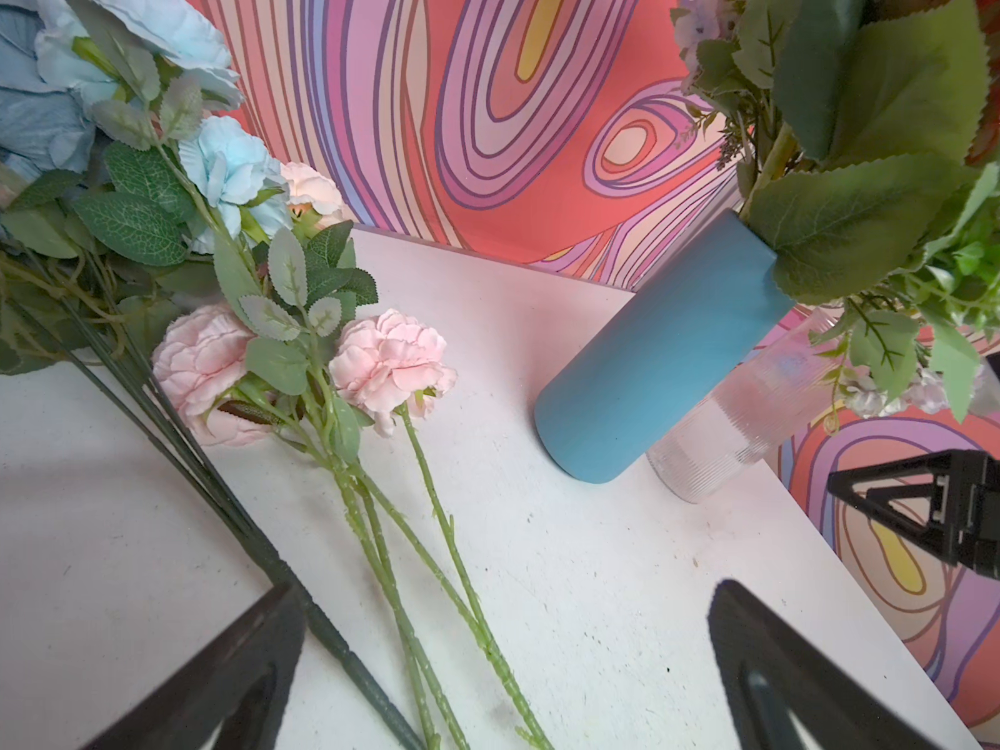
Which fits the blank to make this true, closer to or farther from: 'the blue vase near [704, 310] is ___ the camera than the green leaf near [917, 66]'?

farther from

Should an alarm that triggers when the green leaf near [917, 66] is left of the gripper in the camera view stay silent?

yes

If the arm drove the camera straight at either of the green leaf near [917, 66] or the blue vase near [704, 310] at the same speed, which would leave less time to stop before impact?

the green leaf

If you crop this photo from the bottom edge upward, is the green leaf near [917, 66] the last of the two to be cut away, compared with the blue vase near [704, 310]?

yes

If the gripper moved left, as seen from its wrist camera, would that carry it toward the green leaf near [917, 66]?

no

